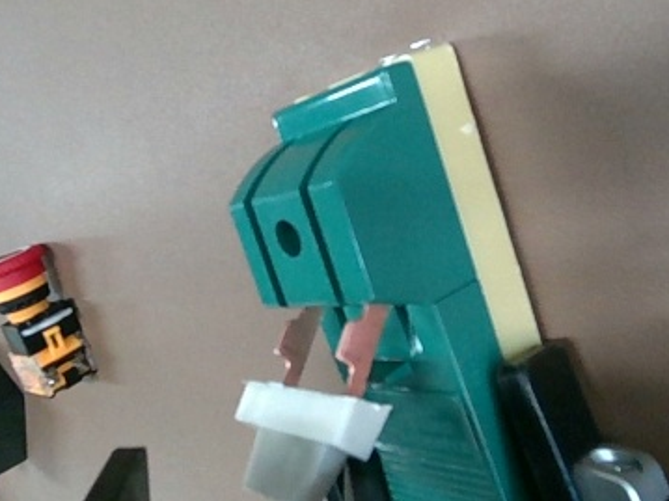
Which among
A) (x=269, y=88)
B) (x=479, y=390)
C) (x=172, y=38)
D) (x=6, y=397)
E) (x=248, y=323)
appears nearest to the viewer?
(x=479, y=390)

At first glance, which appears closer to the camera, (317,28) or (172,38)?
(317,28)

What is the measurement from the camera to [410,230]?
0.511 feet

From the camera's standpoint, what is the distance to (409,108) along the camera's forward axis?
0.521 ft

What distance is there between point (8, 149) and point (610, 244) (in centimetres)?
30.5

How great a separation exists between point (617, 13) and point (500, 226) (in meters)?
0.053

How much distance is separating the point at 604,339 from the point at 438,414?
4.2 cm

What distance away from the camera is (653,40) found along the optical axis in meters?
0.142

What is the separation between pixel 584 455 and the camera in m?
0.161

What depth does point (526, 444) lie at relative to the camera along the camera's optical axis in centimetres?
16.3

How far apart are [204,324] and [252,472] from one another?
12.8 centimetres

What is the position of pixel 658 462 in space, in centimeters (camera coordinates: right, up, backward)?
(7.5, -4.9, -17.3)

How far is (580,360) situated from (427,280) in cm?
4.8

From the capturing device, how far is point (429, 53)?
0.541 ft

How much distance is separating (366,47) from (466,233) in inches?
2.28

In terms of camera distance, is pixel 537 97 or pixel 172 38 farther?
pixel 172 38

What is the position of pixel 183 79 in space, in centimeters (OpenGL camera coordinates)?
(-5.2, 5.9, -24.4)

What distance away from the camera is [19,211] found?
37.5 cm

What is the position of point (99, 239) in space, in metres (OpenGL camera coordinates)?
(-0.108, 0.005, -0.324)

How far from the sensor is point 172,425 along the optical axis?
1.103ft

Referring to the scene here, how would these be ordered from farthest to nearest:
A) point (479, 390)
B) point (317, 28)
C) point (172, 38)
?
1. point (172, 38)
2. point (317, 28)
3. point (479, 390)

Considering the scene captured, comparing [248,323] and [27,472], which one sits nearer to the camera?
[248,323]

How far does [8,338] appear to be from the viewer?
36.3 centimetres
